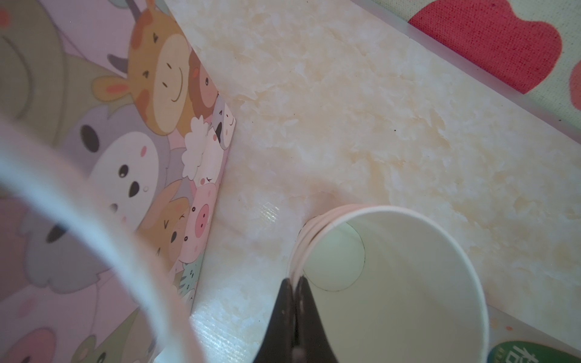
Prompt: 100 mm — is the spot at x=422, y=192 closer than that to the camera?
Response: no

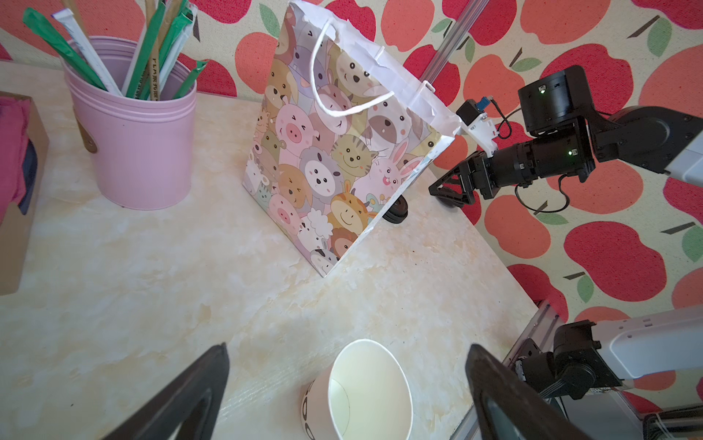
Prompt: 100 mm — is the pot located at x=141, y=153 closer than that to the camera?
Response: no

